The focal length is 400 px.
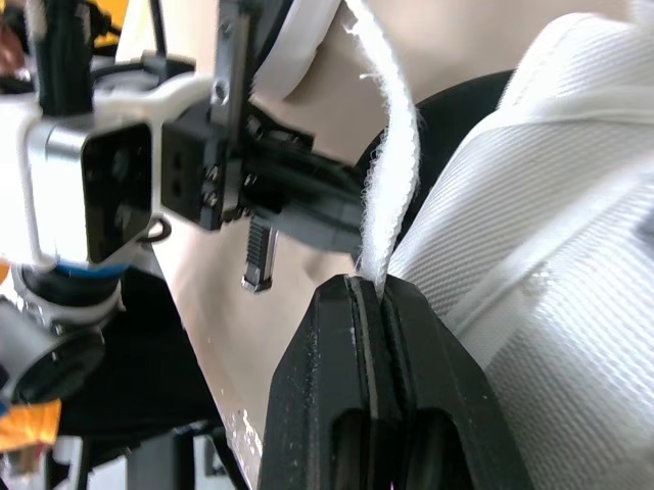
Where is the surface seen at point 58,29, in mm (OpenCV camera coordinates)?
(-73, -59, 106)

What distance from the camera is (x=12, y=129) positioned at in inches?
4.07

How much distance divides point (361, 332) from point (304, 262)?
0.492 ft

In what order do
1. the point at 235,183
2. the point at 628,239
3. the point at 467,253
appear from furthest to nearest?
the point at 235,183, the point at 467,253, the point at 628,239

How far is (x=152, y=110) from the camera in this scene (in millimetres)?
143

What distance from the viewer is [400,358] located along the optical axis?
62 mm

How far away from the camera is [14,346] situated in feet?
0.820

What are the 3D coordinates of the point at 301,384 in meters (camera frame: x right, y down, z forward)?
(-0.004, 0.021, 0.060)

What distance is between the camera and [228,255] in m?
0.285

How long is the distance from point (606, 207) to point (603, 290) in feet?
0.056

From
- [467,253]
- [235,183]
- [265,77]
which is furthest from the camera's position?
[265,77]

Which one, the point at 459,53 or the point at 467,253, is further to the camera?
the point at 459,53

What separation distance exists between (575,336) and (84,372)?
319 millimetres

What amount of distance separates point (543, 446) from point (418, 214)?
5.8 cm

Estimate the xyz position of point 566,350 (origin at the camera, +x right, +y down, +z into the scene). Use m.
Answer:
(0.042, 0.018, 0.070)

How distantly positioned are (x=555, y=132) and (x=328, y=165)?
0.238 ft

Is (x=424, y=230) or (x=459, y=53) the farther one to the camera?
(x=459, y=53)

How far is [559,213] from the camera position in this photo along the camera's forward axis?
8.2 cm

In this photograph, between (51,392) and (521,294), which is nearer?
(521,294)

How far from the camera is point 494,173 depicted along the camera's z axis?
94 millimetres

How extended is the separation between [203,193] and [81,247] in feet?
0.146

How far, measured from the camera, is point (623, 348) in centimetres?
6.4

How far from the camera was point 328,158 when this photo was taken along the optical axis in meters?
0.144
